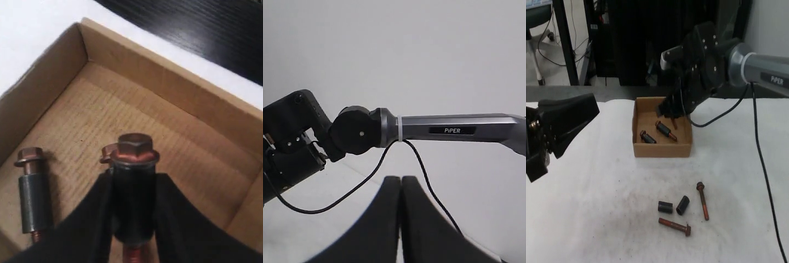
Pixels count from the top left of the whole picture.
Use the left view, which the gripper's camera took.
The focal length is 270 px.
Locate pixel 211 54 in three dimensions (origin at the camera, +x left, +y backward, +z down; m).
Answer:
(-0.064, -0.211, -0.061)

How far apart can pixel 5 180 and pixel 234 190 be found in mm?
156

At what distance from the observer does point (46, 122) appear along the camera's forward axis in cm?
20.1

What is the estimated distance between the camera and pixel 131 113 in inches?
7.80

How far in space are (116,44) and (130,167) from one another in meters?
0.102

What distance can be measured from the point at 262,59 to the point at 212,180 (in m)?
0.104

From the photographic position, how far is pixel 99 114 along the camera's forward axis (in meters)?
0.200

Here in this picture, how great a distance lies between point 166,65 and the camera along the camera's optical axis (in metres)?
0.166

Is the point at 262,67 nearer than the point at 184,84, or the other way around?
the point at 184,84

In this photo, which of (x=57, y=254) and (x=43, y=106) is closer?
(x=57, y=254)

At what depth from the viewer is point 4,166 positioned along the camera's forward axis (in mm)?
194

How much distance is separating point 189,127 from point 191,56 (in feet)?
0.198

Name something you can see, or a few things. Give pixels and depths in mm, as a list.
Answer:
- cardboard box (29, 109): 190 mm

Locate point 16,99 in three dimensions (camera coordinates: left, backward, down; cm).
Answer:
(7.5, -17.7, -2.1)

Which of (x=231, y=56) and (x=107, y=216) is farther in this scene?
(x=231, y=56)

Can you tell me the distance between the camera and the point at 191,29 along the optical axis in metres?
0.219

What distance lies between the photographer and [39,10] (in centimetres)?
23.4

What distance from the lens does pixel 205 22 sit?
0.220m
